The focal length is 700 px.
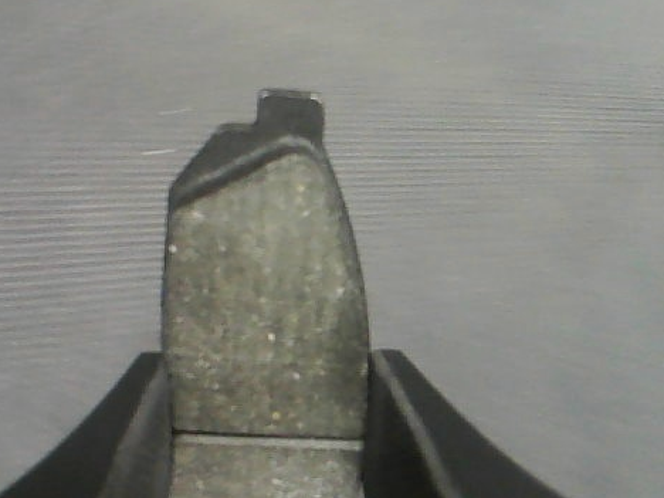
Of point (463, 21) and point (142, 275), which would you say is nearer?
point (142, 275)

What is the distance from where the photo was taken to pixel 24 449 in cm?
17.4

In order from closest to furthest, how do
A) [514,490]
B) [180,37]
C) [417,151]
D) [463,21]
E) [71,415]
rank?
1. [514,490]
2. [71,415]
3. [180,37]
4. [417,151]
5. [463,21]

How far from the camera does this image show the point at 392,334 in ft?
0.760

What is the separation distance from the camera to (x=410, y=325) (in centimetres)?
23.6

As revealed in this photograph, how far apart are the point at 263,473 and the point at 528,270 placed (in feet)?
0.575

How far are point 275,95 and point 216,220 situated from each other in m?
0.023

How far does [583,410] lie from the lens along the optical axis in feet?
0.875

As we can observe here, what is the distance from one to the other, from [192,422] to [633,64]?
0.274 m

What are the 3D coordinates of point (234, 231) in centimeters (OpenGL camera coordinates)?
(-1.5, 0.3, -10.6)

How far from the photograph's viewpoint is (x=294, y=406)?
111mm

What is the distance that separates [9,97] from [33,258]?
45 mm

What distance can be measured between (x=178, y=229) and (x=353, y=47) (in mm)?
156

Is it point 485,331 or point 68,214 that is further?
point 485,331

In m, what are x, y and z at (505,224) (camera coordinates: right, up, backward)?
(0.063, 0.009, -0.263)

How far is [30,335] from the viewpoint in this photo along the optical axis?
0.177 meters

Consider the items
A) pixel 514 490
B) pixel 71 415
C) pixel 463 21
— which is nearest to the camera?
pixel 514 490

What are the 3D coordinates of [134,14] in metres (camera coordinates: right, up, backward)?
(-0.060, 0.071, -0.206)

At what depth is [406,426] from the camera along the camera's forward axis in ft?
0.306

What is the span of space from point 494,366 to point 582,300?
5.0cm

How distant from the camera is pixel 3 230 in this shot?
0.178 metres

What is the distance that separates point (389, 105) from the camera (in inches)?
9.72

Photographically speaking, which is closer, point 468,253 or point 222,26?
point 222,26
